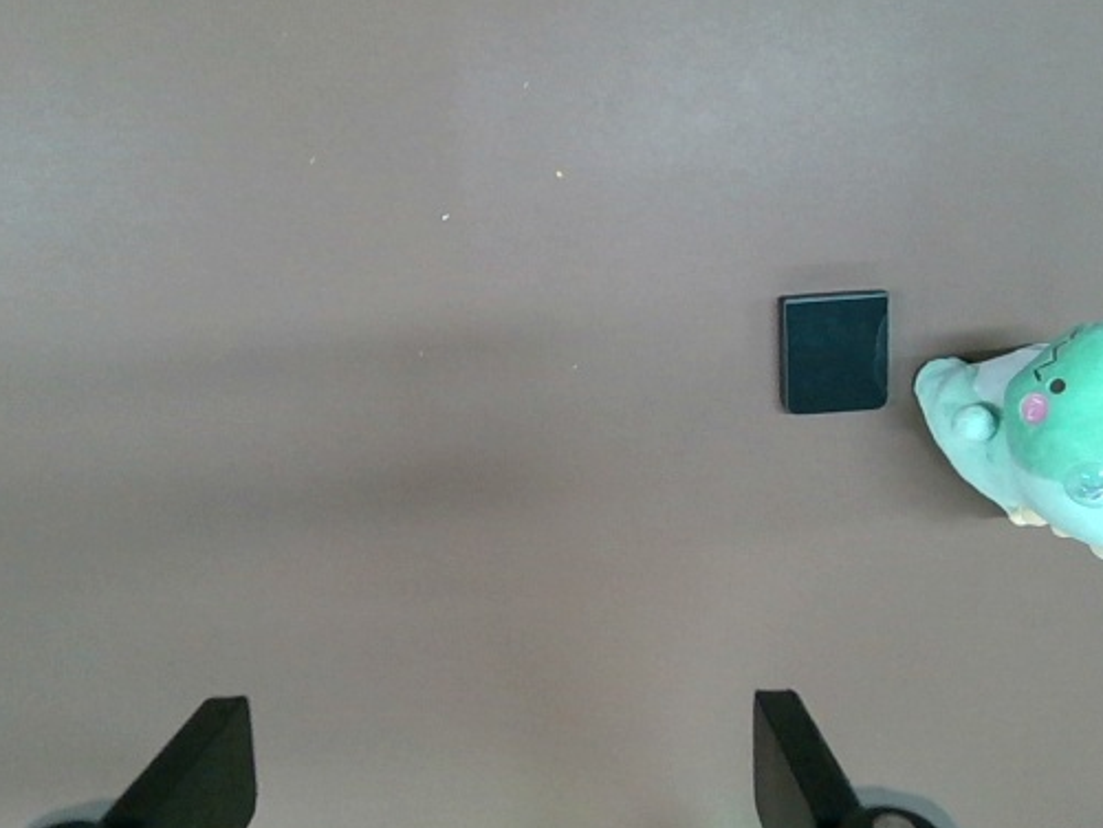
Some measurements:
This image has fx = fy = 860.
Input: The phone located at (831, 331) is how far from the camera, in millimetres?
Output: 588
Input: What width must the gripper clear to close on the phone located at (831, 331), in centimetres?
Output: 7.1
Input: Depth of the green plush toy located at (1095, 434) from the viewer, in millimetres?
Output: 435
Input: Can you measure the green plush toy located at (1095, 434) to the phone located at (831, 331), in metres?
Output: 0.189
